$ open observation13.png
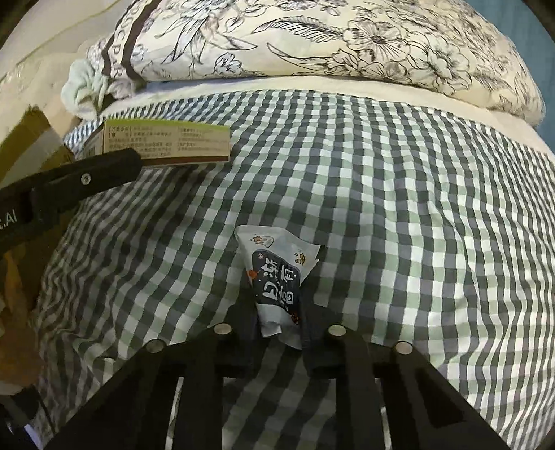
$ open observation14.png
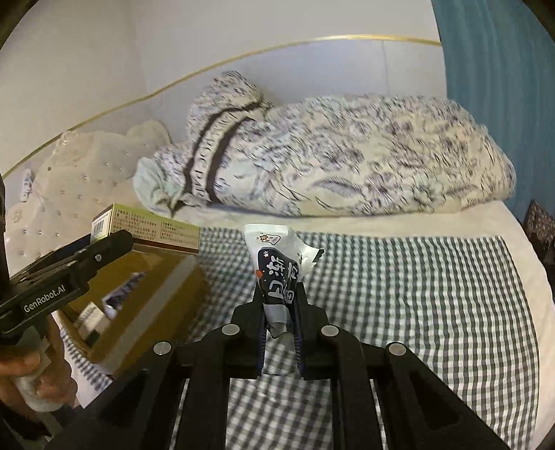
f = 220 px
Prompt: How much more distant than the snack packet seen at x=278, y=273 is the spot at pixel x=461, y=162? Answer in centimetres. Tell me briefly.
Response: Looks like 34.2 centimeters.

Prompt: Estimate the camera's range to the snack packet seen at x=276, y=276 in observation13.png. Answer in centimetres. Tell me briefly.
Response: 10.7 centimeters, roughly.

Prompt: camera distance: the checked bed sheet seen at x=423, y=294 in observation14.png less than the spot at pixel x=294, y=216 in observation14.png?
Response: yes

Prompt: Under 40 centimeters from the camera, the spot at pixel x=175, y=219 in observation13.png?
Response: yes

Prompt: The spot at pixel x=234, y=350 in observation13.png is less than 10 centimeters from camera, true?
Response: yes

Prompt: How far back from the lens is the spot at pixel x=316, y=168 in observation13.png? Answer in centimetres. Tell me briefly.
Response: 17.5 centimeters from the camera.

